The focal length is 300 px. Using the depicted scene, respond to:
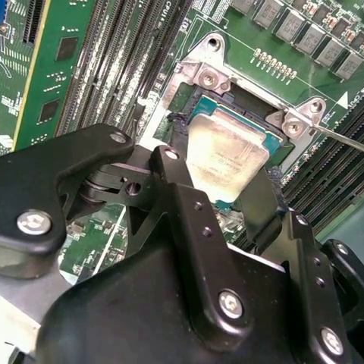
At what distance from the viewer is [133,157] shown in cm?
11.5

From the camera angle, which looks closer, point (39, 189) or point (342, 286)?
point (39, 189)

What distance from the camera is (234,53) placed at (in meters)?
0.129

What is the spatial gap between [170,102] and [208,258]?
0.092 metres

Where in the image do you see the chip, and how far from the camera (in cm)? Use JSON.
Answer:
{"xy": [225, 152], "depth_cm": 14.4}

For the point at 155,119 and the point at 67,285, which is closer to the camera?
the point at 67,285

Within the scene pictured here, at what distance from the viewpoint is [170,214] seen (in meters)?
0.086

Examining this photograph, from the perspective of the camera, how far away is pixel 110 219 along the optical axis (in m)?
0.193

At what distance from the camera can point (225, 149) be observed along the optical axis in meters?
0.144

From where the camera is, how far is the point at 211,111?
138 millimetres

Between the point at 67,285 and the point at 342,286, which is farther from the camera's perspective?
the point at 342,286

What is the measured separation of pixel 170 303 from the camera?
0.209 feet

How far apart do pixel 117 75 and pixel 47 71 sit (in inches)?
1.20

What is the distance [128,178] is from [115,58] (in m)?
0.060

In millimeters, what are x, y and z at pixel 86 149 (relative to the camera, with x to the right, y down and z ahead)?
(-29, -10, 93)

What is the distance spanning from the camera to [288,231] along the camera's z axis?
0.107 metres

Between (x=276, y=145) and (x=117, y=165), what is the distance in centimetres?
8.1

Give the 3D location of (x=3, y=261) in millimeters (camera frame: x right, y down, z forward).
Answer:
(-35, 16, 60)
